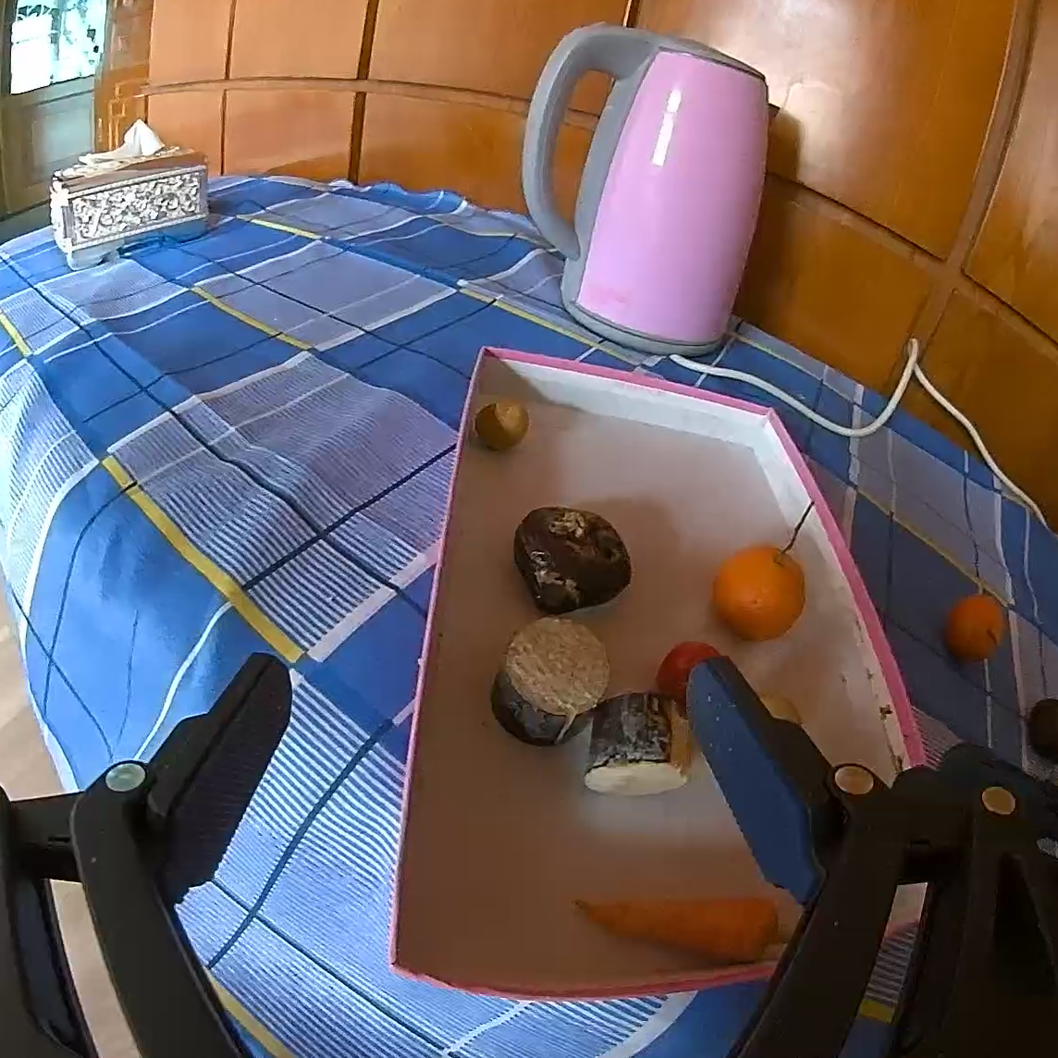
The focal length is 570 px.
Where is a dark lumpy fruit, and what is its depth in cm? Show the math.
Location: (572, 558)
Edges: (518, 570), (623, 542)
Size in the image = sqrt((623 - 518)^2 + (570 - 542)^2) = 109 px
Physical size: about 4.4 cm
Depth = focal length * physical size / size in the image = 570 * 4.4 / 109 = 23.0 cm
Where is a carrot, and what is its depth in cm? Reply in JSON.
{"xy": [687, 926], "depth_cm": 12.2}
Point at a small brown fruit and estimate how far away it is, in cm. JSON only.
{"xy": [499, 422], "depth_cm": 27.9}
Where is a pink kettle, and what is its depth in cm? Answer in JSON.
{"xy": [664, 190], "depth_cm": 34.4}
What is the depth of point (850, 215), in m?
0.419
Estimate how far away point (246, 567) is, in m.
0.212
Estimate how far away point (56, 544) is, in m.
0.228
